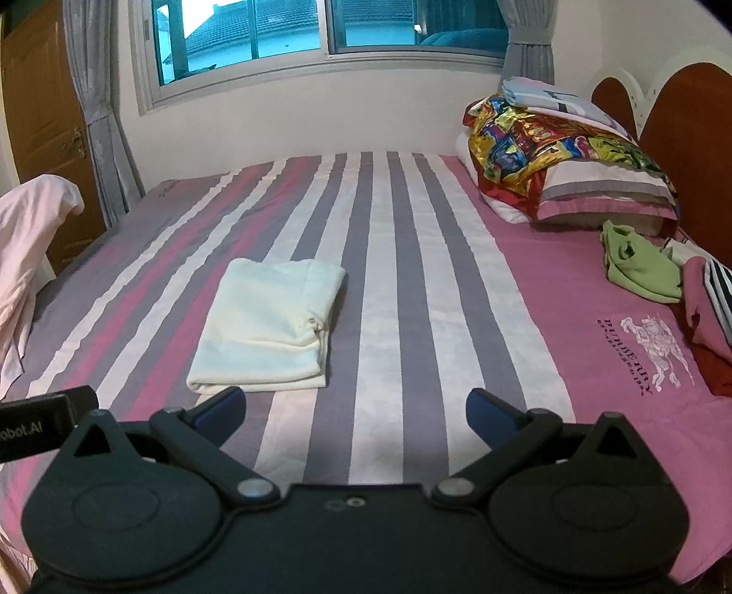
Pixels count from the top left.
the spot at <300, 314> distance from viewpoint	476 mm
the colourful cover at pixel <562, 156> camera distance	581 mm
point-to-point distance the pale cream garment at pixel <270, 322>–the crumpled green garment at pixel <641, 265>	688 mm
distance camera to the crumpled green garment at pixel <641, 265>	491 mm
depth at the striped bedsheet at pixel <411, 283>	561 mm
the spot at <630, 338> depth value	424 mm
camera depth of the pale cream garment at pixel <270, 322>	468 mm
